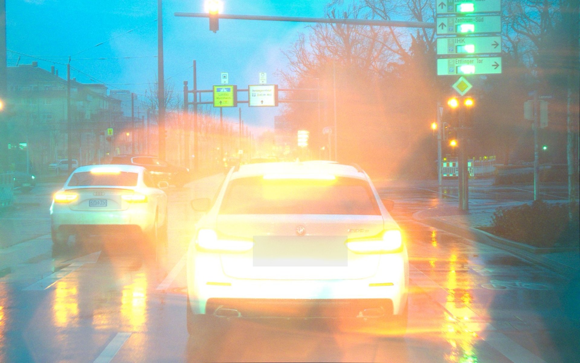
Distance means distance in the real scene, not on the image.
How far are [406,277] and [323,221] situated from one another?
0.73 metres

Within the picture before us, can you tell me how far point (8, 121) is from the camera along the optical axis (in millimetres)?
30157

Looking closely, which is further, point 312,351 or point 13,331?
point 13,331

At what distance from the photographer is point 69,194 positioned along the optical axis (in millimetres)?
17492

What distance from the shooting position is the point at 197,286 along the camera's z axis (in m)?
7.58

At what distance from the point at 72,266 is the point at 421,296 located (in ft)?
35.2

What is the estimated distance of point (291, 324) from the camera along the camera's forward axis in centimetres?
757

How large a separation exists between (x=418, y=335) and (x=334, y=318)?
2.04 ft

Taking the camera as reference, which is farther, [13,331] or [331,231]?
[13,331]

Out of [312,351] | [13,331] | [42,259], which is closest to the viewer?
[312,351]

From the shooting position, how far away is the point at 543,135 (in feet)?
93.1

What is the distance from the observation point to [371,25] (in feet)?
94.7

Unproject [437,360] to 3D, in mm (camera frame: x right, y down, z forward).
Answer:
(1085, 1319, 7523)

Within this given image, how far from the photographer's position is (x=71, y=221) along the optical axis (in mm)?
17358

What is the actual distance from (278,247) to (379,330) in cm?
94

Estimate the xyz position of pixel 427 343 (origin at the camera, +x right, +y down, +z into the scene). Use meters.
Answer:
(1.02, 1.20, 7.55)

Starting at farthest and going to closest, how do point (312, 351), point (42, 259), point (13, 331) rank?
point (42, 259), point (13, 331), point (312, 351)

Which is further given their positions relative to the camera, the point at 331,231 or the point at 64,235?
the point at 64,235

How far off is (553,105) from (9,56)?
1684 cm

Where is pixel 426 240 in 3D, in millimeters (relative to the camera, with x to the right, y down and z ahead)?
(1016, 457, 7608)

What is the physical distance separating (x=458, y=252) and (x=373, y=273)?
0.64m

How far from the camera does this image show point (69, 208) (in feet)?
57.1

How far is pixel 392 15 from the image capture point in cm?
2864
